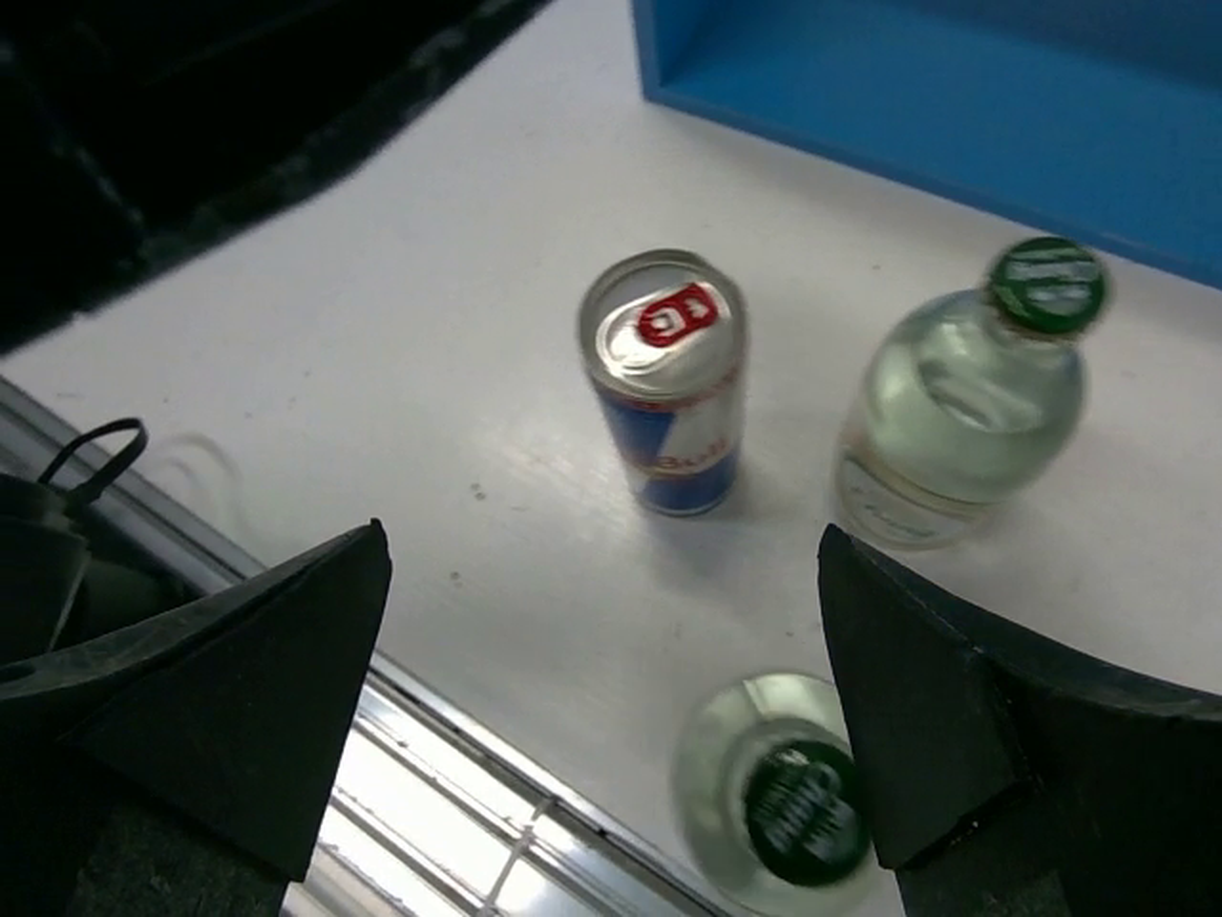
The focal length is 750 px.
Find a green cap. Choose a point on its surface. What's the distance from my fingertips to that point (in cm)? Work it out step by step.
Where the fingertips would meet: pixel (599, 548), depth ≈ 14.9 cm
Green cap: pixel (1045, 281), depth ≈ 17.6 cm
Ahead = object depth - fingertip depth = 17.6 - 14.9 = 2.7 cm
Right of the fingertips ≈ 10.4 cm
Down from the fingertips ≈ -5.9 cm
Distance = sqrt(ahead^2 + right^2 + down^2) = sqrt(2.7^2 + 10.4^2 + (-5.9)^2) = 12.3 cm
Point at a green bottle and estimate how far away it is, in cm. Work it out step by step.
Location: (974, 390)
Opposite edges: (911, 316), (1038, 476)
Size in pixels = sqrt((1038 - 911)^2 + (476 - 316)^2) = 204 px
Physical size ≈ 6.0 cm
Depth = focal length * physical size / size in pixels = 750 * 6.0 / 204 = 22.1 cm
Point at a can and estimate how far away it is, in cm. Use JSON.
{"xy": [663, 316], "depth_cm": 22.5}
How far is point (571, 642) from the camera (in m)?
0.327
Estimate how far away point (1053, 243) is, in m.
0.180
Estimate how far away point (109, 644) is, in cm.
8.9
